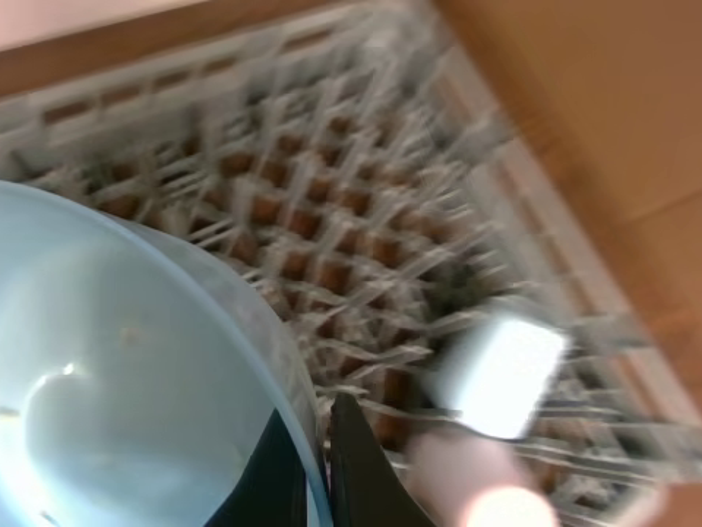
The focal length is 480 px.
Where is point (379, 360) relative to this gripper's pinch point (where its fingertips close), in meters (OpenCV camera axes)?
(0.029, 0.047, 0.307)

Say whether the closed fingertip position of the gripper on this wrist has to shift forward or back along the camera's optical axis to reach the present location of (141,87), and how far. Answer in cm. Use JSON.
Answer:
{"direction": "forward", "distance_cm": 24.8}

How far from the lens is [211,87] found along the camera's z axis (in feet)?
1.240

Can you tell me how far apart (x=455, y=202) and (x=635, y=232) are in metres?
0.226

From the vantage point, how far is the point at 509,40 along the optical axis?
0.561 metres

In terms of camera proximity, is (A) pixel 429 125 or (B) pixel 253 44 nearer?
(B) pixel 253 44

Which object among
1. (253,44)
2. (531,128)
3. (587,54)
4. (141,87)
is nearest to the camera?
(141,87)

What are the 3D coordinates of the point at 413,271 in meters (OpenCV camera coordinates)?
(0.056, 0.007, 0.437)

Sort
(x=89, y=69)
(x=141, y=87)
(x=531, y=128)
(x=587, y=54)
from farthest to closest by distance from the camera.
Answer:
(x=531, y=128)
(x=587, y=54)
(x=89, y=69)
(x=141, y=87)

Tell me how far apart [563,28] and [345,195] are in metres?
0.299

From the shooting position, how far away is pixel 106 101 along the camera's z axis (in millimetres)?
336

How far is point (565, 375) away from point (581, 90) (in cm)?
30.5

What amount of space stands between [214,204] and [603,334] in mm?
341

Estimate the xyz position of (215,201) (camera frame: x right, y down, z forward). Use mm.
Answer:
(-118, -54, 405)

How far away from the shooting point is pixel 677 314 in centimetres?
52.7

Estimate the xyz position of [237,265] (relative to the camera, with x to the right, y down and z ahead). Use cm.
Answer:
(-9.4, 0.2, 38.9)

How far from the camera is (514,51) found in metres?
0.560

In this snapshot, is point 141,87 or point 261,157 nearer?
point 141,87

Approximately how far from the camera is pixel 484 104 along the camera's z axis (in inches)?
16.27

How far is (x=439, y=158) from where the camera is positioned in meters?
0.458

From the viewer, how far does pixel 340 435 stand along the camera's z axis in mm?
75

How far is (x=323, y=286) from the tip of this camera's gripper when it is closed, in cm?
31.5

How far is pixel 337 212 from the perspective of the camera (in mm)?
429

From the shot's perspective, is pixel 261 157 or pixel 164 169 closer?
pixel 164 169

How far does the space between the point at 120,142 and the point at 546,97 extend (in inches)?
18.01

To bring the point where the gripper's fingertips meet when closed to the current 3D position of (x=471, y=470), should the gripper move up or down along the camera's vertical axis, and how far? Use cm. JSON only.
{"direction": "down", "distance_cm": 10.2}

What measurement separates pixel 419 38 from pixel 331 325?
0.880 feet
